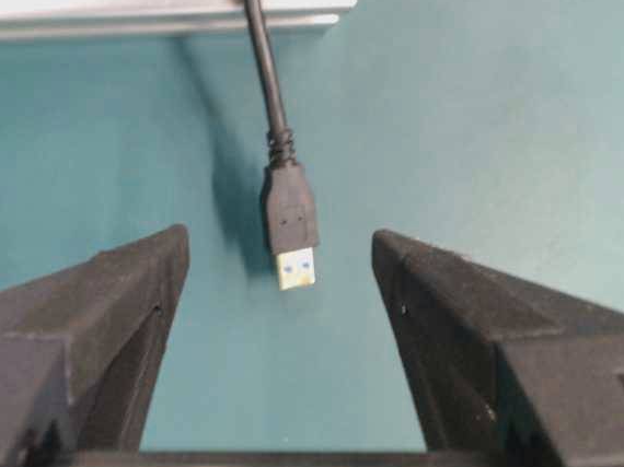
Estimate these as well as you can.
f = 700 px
Give me the width of the plug, please. (Unit: inches) Just the number. Answer: 0.6
